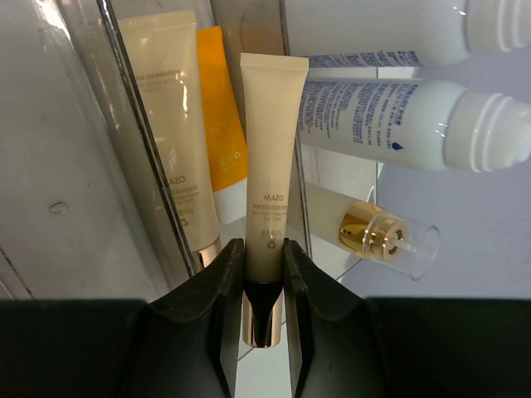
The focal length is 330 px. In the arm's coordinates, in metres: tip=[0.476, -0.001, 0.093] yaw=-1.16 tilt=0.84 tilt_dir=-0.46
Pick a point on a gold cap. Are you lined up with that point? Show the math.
Gold cap: at (262, 319)
Where the gripper would land if lowered straight down: (206, 211)
Offset right in the picture ≈ -0.019 m, ignoring height (the point only appears right of the landing spot because of the viewpoint)
Offset up in the picture ≈ -0.018 m
Picture right, in the arm's axes = (cos(yaw), sin(yaw)) = (cos(-1.16), sin(-1.16)) = (0.399, -0.917)
Picture up, in the arm's axes = (-sin(yaw), cos(yaw)) = (0.917, 0.399)
Move = offset right × picture right + offset up × picture up = -0.019 × (0.399, -0.917) + (-0.018) × (0.917, 0.399) = (-0.024, 0.010) m
New position = tip + move = (0.476, -0.001) + (-0.024, 0.010) = (0.452, 0.009) m
Length of the move = √((-0.024)² + 0.010²) = 0.026 m
Lined up (within 0.02 m)? 0.026 ≥ 0.02, so no
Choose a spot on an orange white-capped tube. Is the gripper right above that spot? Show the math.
Orange white-capped tube: at (220, 133)
Where the gripper would land if lowered straight down: (206, 211)
Offset right in the picture ≈ 0.020 m
Offset up in the picture ≈ 0.040 m
Picture right, in the arm's axes = (cos(yaw), sin(yaw)) = (cos(-1.16), sin(-1.16)) = (0.399, -0.917)
Picture up, in the arm's axes = (-sin(yaw), cos(yaw)) = (0.917, 0.399)
Move = offset right × picture right + offset up × picture up = 0.020 × (0.399, -0.917) + 0.040 × (0.917, 0.399) = (0.045, -0.002) m
New position = tip + move = (0.476, -0.001) + (0.045, -0.002) = (0.521, -0.003) m
Length of the move = √(0.045² + (-0.002)²) = 0.045 m
Lined up (within 0.02 m)? 0.045 ≥ 0.02, so no
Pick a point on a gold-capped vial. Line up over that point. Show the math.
Gold-capped vial: at (375, 234)
Where the gripper would land if lowered straight down: (206, 211)
Offset right in the picture ≈ 0.083 m
Offset up in the picture ≈ -0.020 m
Picture right, in the arm's axes = (cos(yaw), sin(yaw)) = (cos(-1.16), sin(-1.16)) = (0.399, -0.917)
Picture up, in the arm's axes = (-sin(yaw), cos(yaw)) = (0.917, 0.399)
Move = offset right × picture right + offset up × picture up = 0.083 × (0.399, -0.917) + (-0.020) × (0.917, 0.399) = (0.015, -0.084) m
New position = tip + move = (0.476, -0.001) + (0.015, -0.084) = (0.491, -0.085) m
Length of the move = √(0.015² + (-0.084)²) = 0.085 m
Lined up already (within 0.02 m)? 0.085 ≥ 0.02, so no
